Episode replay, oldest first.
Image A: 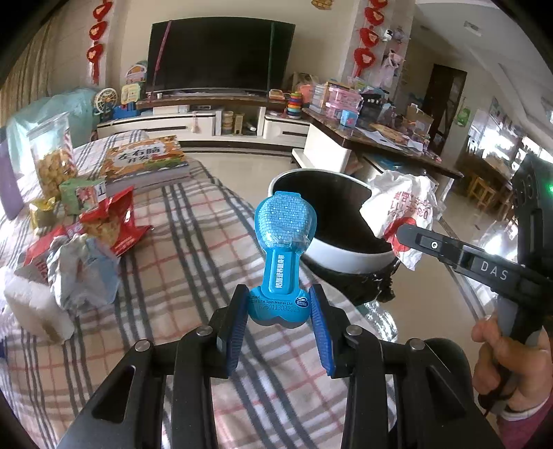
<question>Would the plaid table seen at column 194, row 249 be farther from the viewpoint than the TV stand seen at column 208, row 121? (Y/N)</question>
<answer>N</answer>
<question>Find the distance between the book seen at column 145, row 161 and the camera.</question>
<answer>294 mm</answer>
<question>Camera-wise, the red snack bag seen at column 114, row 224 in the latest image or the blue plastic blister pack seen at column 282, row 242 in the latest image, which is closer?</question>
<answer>the blue plastic blister pack</answer>
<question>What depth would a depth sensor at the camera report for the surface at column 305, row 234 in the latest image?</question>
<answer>141 mm</answer>
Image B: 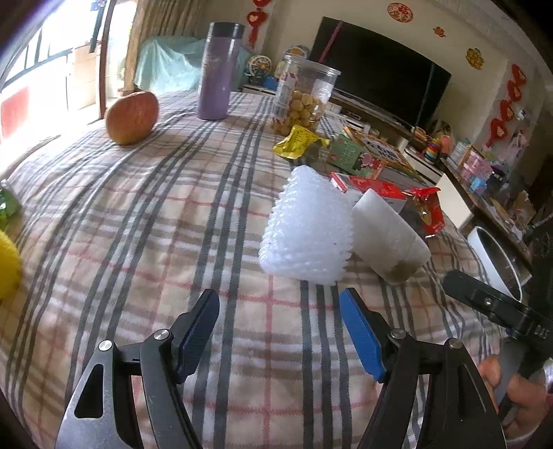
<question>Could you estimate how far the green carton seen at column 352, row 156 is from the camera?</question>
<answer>293 mm</answer>
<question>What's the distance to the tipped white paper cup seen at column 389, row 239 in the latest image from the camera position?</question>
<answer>152 mm</answer>
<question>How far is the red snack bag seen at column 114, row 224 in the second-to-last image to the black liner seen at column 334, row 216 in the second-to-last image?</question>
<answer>348 mm</answer>
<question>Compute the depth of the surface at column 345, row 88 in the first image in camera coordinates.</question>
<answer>1076 mm</answer>
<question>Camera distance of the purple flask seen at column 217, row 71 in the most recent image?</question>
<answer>274 mm</answer>
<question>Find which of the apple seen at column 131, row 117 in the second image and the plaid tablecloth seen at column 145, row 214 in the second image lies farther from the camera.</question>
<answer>the apple</answer>
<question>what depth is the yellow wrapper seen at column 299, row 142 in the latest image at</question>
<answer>272 mm</answer>
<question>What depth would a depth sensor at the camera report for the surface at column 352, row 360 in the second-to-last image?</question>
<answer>64 mm</answer>
